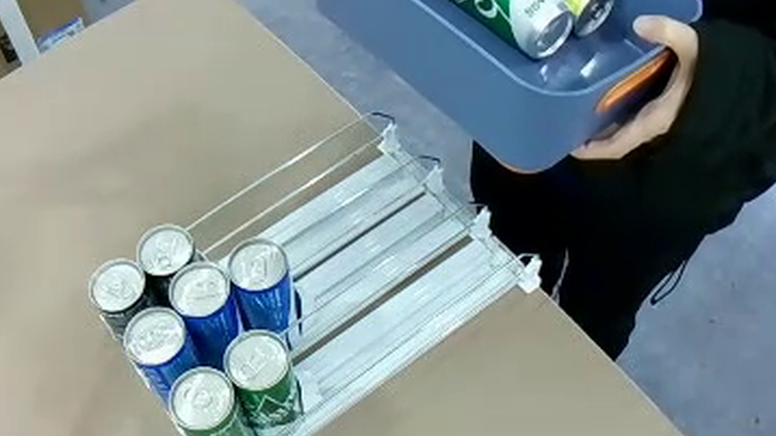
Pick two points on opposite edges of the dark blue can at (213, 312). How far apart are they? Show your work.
Physical span ≈ 4.5 cm
Edges: (186, 326), (235, 302)
Span in the image = √((235 − 186)² + (326 − 302)²) = 55 px
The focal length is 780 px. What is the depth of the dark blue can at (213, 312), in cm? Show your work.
Depth = focal length × physical span ÷ span in the image = 780 × 4.5 ÷ 55 = 63.8 cm
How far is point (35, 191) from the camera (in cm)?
85.8
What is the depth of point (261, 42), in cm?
95.7
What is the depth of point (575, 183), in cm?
85.8
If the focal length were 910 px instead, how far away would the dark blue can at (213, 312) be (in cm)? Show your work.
Depth = focal length × physical span ÷ span in the image = 910 × 4.5 ÷ 55 = 74.5 cm
